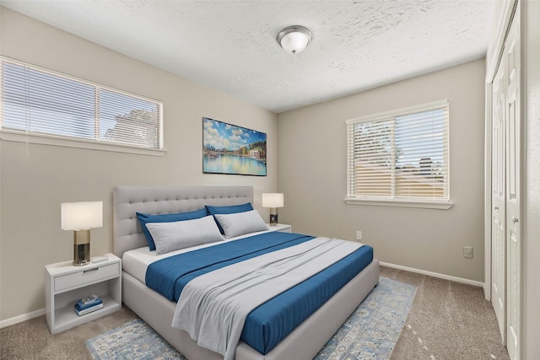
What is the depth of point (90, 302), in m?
2.291
